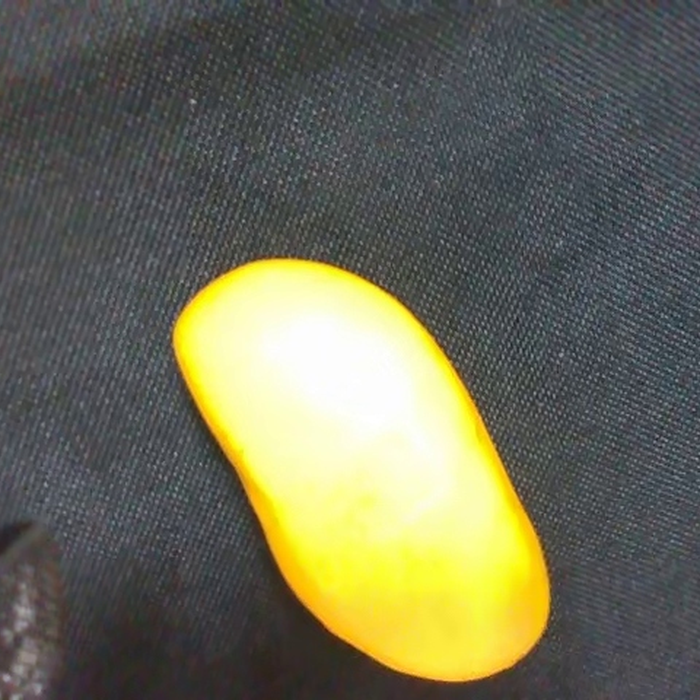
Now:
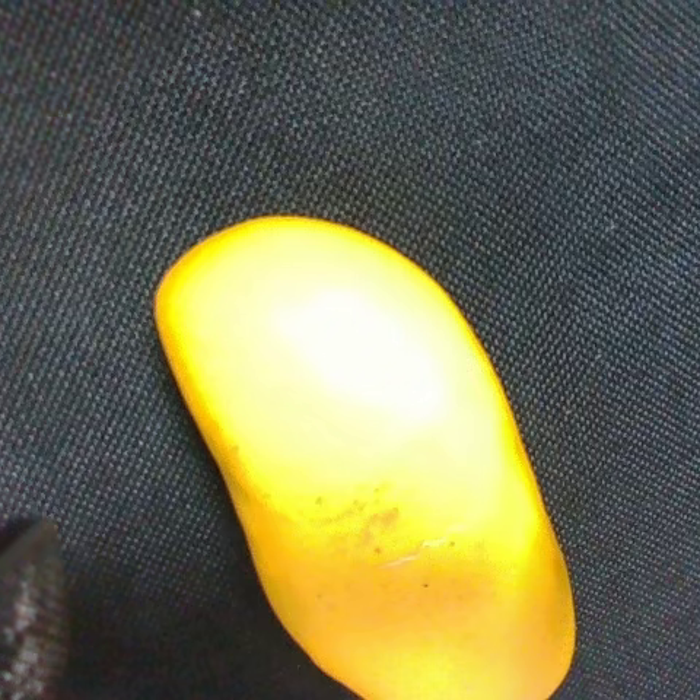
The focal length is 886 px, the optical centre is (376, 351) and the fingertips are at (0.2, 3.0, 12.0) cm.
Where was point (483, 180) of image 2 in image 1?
[444, 212]
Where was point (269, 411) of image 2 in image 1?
[265, 420]
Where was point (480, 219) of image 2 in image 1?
[445, 245]
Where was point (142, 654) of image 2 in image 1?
[192, 634]
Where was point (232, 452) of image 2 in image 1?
[239, 454]
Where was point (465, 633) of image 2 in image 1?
[443, 595]
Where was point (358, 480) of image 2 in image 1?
[340, 471]
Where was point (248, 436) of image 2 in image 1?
[250, 440]
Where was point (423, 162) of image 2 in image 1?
[391, 202]
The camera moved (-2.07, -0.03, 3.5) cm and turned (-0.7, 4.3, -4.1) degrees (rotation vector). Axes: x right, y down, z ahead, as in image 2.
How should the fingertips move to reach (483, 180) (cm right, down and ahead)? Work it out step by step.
Match in image 1: (444, 212)
Lens distortion: small
With the camera's turn undone = (444, 212) rotated by (0.7, -4.3, 4.1) degrees = (388, 204)
Disparity in x = 388 - 483 = -95 px
Pixels from centre = 388 - 376 = 12 px
Depth = (focal length * move right - pixels from centre * move ahead) / disparity = (886 * (-2.07) - 12 * 3.5) / (-95) = (-1834.02 - 42) / (-95) = -1876.02 / (-95) = 19.7 cm
Right of the camera = (x - centre x) * depth / focal length = (483 - 376) * 19.7 / 886 = 2.4 cm
Down from the camera = (y - centre y) * depth / focal length = (180 - 351) * 19.7 / 886 = -3.8 cm
From the fingertips = (right, down, depth) - fingertips = (2.4, -3.8, 19.7) - (0.2, 3.0, 12.0) = (2.2, -6.8, 7.7) cm
Between the fingers? no
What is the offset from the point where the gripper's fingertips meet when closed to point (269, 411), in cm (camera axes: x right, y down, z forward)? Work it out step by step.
Match in image 1: (265, 420)
Lens distortion: small
With the camera's turn undone = (265, 420) rotated by (0.7, -4.3, 4.1) degrees = (193, 399)
Disparity in x = 193 - 269 = -76 px
Pixels from centre = 193 - 376 = -183 px
Depth = (focal length * move right - pixels from centre * move ahead) / disparity = (886 * (-2.07) - (-183) * 3.5) / (-76) = (-1834.02 - (-640.5)) / (-76) = -1193.52 / (-76) = 15.7 cm
Right of the camera = (x - centre x) * depth / focal length = (269 - 376) * 15.7 / 886 = -1.9 cm
Down from the camera = (y - centre y) * depth / focal length = (411 - 351) * 15.7 / 886 = 1.1 cm
From the fingertips = (right, down, depth) - fingertips = (-1.9, 1.1, 15.7) - (0.2, 3.0, 12.0) = (-2.1, -1.9, 3.7) cm
Between the fingers? no
